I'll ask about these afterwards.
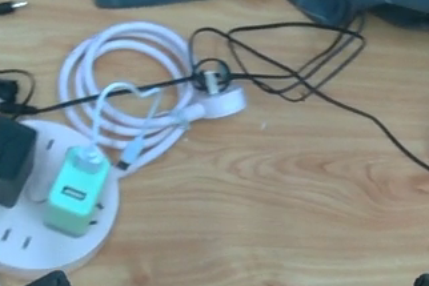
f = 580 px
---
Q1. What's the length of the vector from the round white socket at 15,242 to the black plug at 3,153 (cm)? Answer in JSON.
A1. {"result_cm": 6.1}

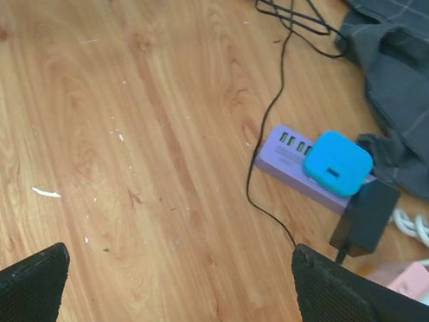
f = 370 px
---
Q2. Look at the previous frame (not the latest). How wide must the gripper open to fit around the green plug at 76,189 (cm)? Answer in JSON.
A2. {"result_cm": 2.6}

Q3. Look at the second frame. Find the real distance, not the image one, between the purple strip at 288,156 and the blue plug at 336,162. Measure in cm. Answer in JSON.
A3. {"result_cm": 5.2}

